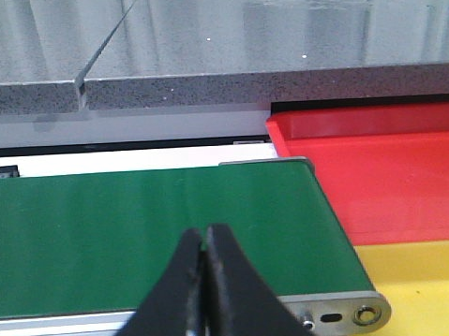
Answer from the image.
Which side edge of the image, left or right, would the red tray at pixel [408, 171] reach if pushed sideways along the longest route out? left
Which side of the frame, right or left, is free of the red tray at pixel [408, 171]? left
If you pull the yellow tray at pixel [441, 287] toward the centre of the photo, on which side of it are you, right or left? left
